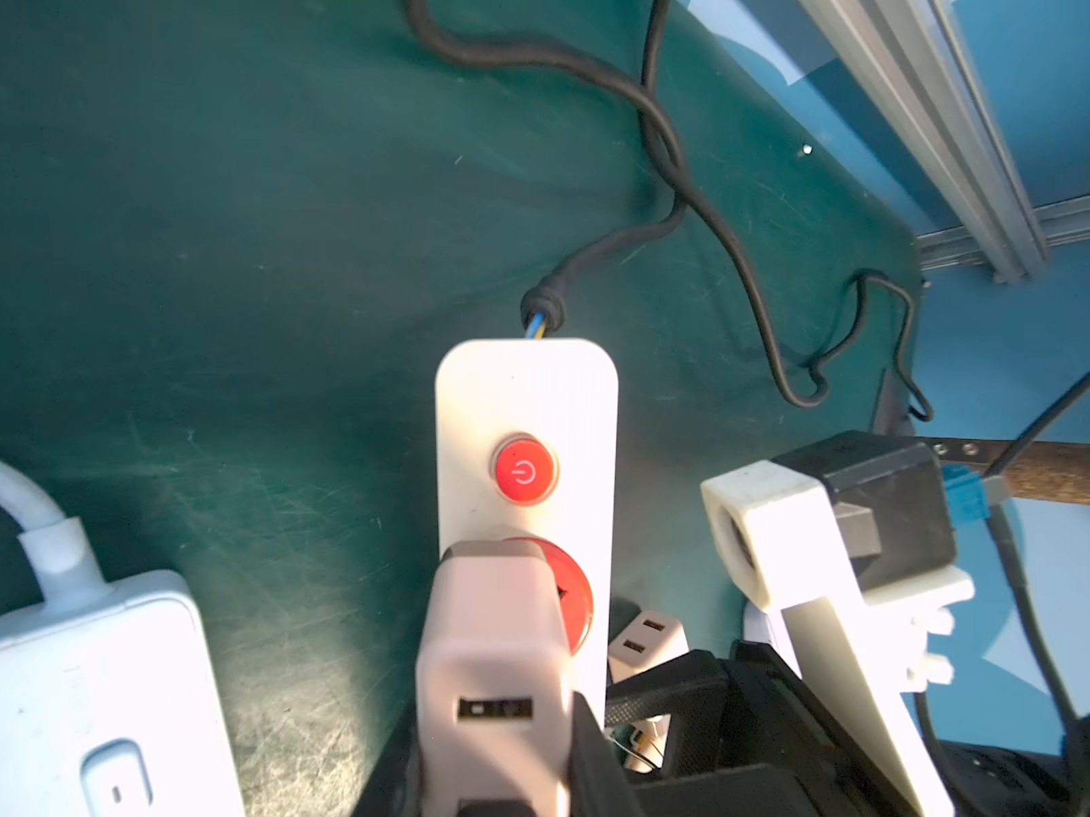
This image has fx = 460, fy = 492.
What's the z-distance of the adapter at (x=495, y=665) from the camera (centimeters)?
The depth is 6.7 centimeters.
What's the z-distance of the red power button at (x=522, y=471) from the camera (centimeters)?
The depth is 10.4 centimeters.
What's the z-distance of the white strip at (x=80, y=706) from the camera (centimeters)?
The depth is 9.8 centimeters.
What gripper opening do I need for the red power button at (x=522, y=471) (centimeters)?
1.5 centimeters, roughly.
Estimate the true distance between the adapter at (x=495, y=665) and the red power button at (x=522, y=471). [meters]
Roughly 0.045 meters.
